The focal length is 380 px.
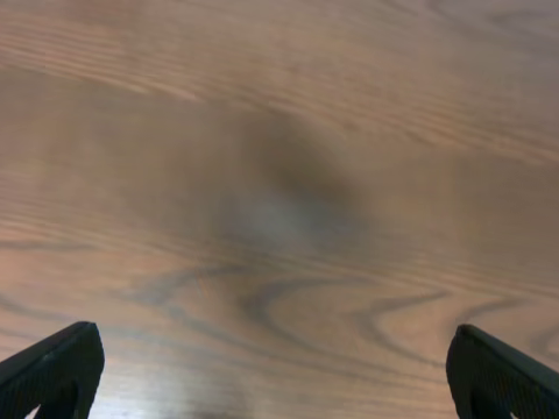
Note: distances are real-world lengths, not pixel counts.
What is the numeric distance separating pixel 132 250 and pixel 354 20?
16.34 inches

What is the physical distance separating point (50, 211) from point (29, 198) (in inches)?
0.94

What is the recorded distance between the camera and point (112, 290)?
1.112 feet

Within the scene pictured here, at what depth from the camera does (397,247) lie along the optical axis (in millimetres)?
407

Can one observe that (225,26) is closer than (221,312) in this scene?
No

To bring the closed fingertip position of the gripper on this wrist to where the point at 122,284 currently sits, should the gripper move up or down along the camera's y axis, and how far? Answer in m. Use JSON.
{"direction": "down", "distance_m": 0.035}

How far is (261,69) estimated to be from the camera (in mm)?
456

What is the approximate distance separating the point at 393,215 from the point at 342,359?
0.16m

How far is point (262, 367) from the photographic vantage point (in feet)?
1.12

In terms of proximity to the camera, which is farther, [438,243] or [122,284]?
[438,243]

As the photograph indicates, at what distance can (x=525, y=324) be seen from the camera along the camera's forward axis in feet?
1.32

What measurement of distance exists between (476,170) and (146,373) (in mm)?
426

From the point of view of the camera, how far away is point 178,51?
1.452 ft

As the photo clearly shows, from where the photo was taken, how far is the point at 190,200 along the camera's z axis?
1.251 feet

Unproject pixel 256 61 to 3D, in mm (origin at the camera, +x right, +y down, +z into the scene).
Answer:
(-28, -180, 459)

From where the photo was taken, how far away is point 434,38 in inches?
20.91

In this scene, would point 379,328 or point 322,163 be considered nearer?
point 379,328

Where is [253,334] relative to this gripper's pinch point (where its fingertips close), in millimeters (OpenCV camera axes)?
(-21, 82, 254)

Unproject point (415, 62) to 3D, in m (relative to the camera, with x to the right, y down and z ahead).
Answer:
(0.182, -0.197, 0.508)

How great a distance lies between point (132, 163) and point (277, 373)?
0.25m

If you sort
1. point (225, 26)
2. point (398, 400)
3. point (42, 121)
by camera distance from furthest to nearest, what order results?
point (225, 26) > point (42, 121) > point (398, 400)

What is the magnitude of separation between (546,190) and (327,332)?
1.107 feet

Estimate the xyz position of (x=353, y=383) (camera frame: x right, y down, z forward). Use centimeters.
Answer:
(6.8, 16.1, 35.0)

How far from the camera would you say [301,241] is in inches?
15.29

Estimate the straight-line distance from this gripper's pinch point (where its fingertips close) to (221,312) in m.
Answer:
0.27

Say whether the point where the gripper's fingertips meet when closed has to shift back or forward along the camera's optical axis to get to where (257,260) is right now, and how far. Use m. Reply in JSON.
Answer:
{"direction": "forward", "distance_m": 0.279}

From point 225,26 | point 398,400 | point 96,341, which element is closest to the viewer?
point 96,341
